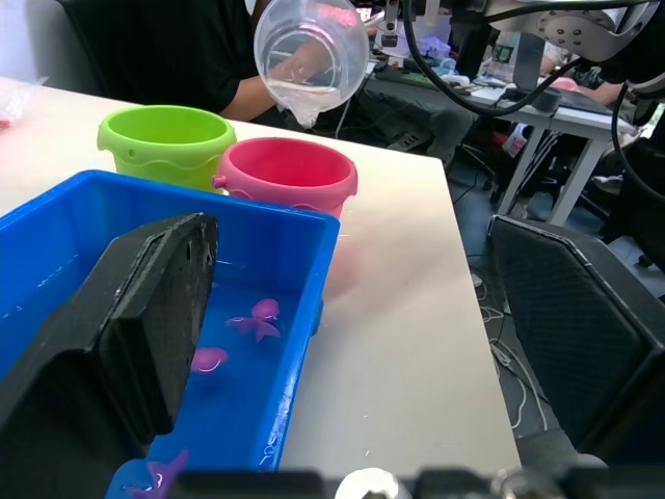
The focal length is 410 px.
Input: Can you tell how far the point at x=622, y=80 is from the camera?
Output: The z-distance from the camera to the point at x=622, y=80 is 0.345 m.
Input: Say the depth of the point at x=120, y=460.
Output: The estimated depth of the point at x=120, y=460 from the camera is 0.065 m.
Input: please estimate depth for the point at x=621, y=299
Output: The point at x=621, y=299 is at a depth of 0.060 m.
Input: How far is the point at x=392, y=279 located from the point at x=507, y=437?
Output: Between the point at x=392, y=279 and the point at x=507, y=437, the distance is 0.165 m.
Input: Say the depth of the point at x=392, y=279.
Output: From the viewpoint of this photo, the point at x=392, y=279 is 0.382 m away.
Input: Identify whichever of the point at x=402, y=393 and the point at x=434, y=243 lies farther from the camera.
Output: Looking at the point at x=402, y=393 and the point at x=434, y=243, the one further back is the point at x=434, y=243.
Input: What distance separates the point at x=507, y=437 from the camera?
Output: The z-distance from the camera to the point at x=507, y=437 is 0.255 m.
